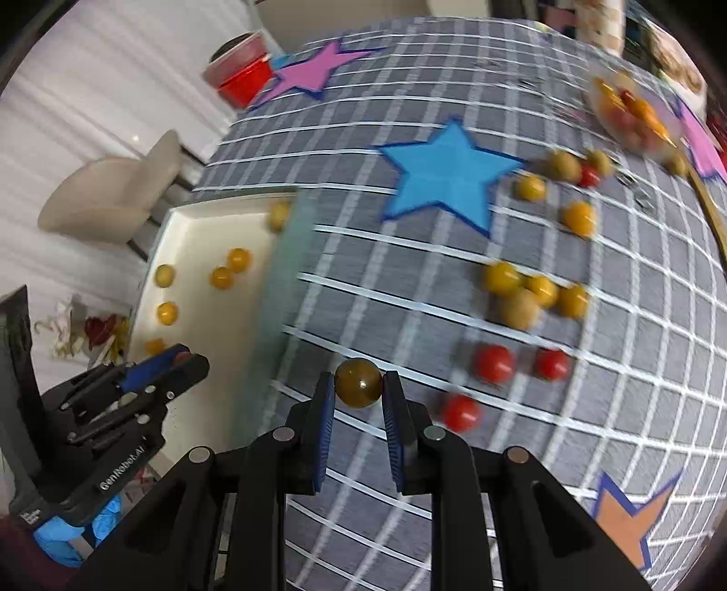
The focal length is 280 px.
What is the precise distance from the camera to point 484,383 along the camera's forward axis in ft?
0.505

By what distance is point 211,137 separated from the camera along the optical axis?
1284 mm

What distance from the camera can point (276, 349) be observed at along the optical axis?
0.666 feet

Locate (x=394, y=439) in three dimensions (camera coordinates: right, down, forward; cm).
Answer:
(1.2, 4.0, 8.0)

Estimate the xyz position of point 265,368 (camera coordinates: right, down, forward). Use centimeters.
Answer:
(-6.7, 4.2, 19.3)

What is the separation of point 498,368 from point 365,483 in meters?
0.114

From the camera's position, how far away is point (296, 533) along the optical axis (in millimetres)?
167

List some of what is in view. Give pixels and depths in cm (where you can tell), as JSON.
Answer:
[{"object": "orange star", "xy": [631, 518]}, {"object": "brown-green fruit", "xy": [358, 382], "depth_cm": 11.7}]

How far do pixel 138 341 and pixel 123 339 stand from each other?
4.567 ft

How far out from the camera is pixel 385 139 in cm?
22.6

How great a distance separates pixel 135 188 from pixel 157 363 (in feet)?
3.581

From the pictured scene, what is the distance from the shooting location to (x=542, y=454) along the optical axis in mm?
128

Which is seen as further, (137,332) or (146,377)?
(137,332)

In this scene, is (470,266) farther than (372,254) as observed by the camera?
No

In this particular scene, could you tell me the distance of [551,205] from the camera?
0.160 m

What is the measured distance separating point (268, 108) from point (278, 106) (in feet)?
0.069

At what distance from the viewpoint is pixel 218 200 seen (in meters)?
0.246

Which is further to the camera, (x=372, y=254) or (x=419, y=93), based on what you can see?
(x=419, y=93)
